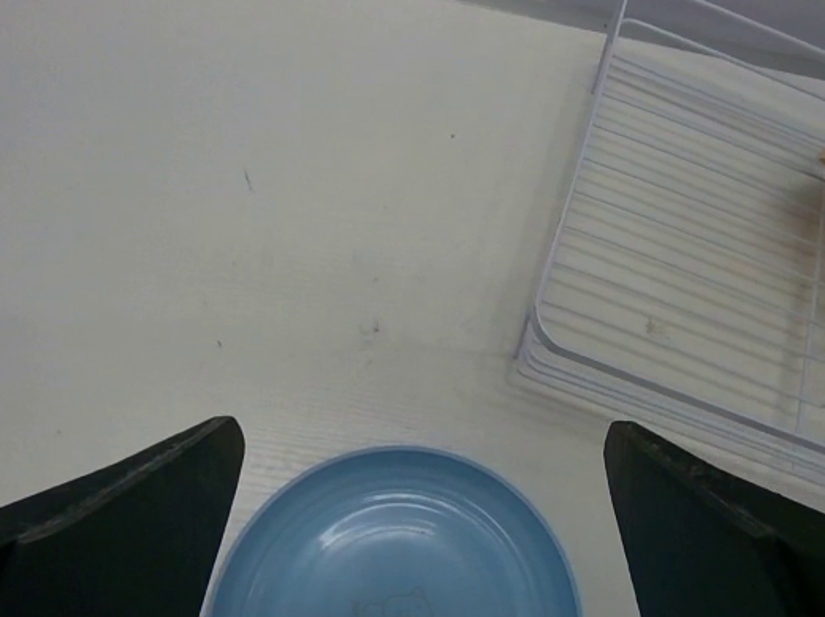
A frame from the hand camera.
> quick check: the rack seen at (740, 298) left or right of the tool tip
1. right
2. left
1
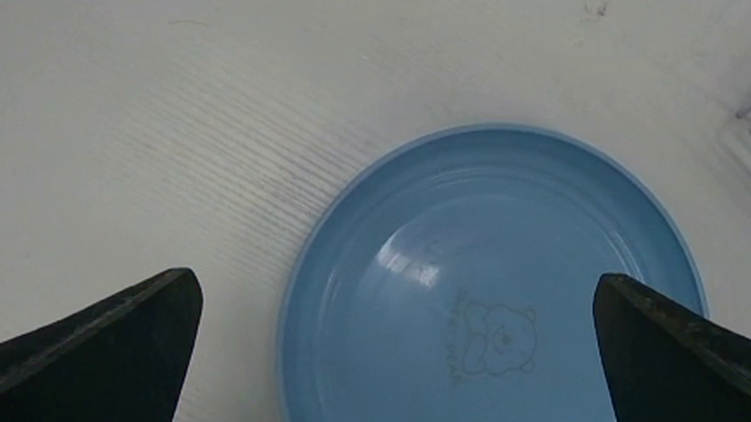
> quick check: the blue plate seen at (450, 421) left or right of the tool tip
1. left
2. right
2
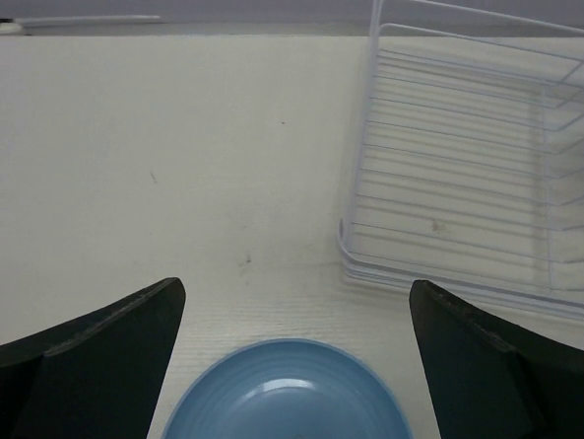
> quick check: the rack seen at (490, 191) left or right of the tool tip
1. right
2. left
1
